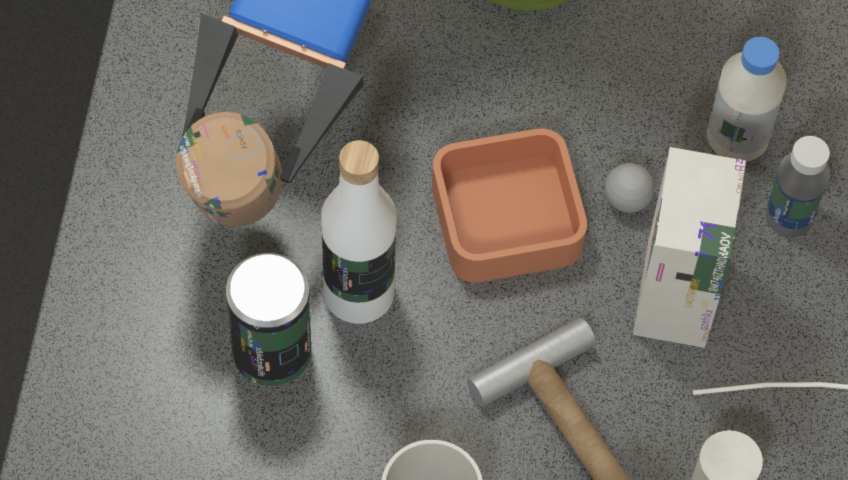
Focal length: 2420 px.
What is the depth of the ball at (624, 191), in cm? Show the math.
Actual span ≈ 4.2 cm
Edge pixels: (612, 205), (646, 170)
Span in the image = √((646 − 612)² + (205 − 170)²) = 49 px
Depth = focal length × actual span / span in the image = 2420 × 4.2 / 49 = 207.4 cm
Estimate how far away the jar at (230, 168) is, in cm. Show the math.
Actual span ≈ 7.5 cm
Edge pixels: (190, 195), (270, 142)
Span in the image = √((270 − 190)² + (195 − 142)²) = 96 px
Depth = focal length × actual span / span in the image = 2420 × 7.5 / 96 = 189.1 cm
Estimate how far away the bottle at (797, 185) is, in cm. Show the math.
Actual span ≈ 4.1 cm
Edge pixels: (776, 178), (823, 194)
Span in the image = √((823 − 776)² + (194 − 178)²) = 50 px
Depth = focal length × actual span / span in the image = 2420 × 4.1 / 50 = 198.4 cm
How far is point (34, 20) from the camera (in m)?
3.219
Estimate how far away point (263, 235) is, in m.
2.079
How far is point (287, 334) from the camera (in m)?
1.930
